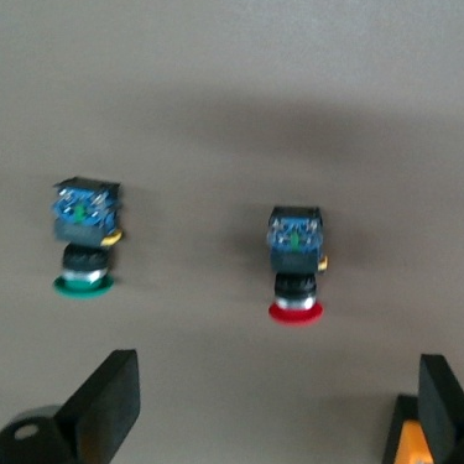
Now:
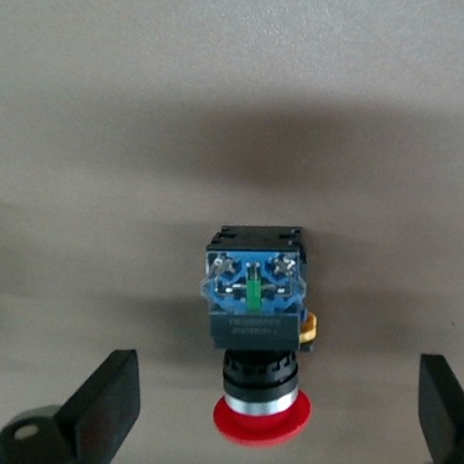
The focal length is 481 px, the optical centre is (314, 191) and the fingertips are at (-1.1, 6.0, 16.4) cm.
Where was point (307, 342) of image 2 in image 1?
[322, 270]
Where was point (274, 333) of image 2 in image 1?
[305, 264]
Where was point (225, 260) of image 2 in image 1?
[279, 224]
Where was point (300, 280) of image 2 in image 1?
[319, 235]
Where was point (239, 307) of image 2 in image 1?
[286, 249]
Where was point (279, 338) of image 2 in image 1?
[307, 267]
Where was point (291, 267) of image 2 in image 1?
[315, 228]
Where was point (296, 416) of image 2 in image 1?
[314, 311]
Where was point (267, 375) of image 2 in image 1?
[300, 287]
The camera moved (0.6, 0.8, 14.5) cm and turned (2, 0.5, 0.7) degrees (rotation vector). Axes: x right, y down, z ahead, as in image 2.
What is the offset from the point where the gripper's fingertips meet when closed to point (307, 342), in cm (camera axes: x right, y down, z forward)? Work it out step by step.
In image 1: (322, 270)
Lens distortion: small
Corrected for the turn = (322, 270) rotated by (-2, -0.5, -0.7) degrees = (319, 287)
Shift in y = 287 - 342 = -55 px
Pixels from centre = 287 - 191 = 96 px
Depth = (focal length * move down - pixels from centre * move ahead) / shift = (481 * 0.8 - 96 * 14.5) / (-55) = (384.8 - 1392) / (-55) = -1007.2 / (-55) = 18.3 cm
Right of the camera = (x - centre x) * depth / focal length = (307 - 314) * 18.3 / 481 = -0.3 cm
Down from the camera = (y - centre y) * depth / focal length = (342 - 191) * 18.3 / 481 = 5.7 cm
From the fingertips = (right, down, depth) - fingertips = (-0.3, 5.7, 18.3) - (-1.1, 6.0, 16.4) = (0.8, -0.3, 1.9) cm
Is that point where the fingertips would close? no
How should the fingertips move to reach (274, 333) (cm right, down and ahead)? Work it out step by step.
In image 1: (305, 264)
Lens distortion: small
Corrected for the turn = (305, 264) rotated by (-2, -0.5, -0.7) degrees = (302, 281)
Shift in y = 281 - 333 = -52 px
Pixels from centre = 281 - 191 = 90 px
Depth = (focal length * move down - pixels from centre * move ahead) / shift = (481 * 0.8 - 90 * 14.5) / (-52) = (384.8 - 1305) / (-52) = -920.2 / (-52) = 17.7 cm
Right of the camera = (x - centre x) * depth / focal length = (274 - 314) * 17.7 / 481 = -1.5 cm
Down from the camera = (y - centre y) * depth / focal length = (333 - 191) * 17.7 / 481 = 5.2 cm
From the fingertips = (right, down, depth) - fingertips = (-1.5, 5.2, 17.7) - (-1.1, 6.0, 16.4) = (-0.4, -0.8, 1.3) cm
Is that point where the fingertips would close? maybe
